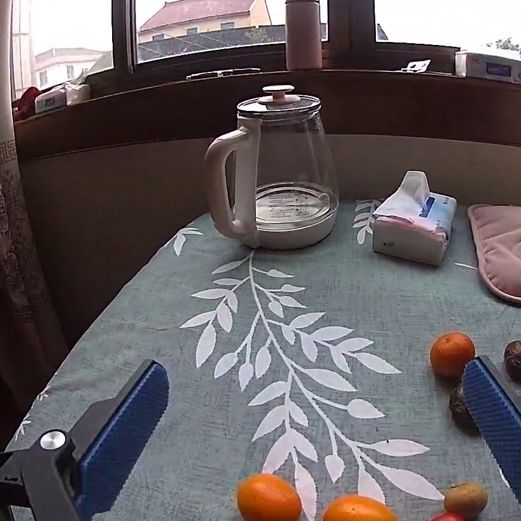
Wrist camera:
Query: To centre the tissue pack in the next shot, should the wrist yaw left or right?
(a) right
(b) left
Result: a
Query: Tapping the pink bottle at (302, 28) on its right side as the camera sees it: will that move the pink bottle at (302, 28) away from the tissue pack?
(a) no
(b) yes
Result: b
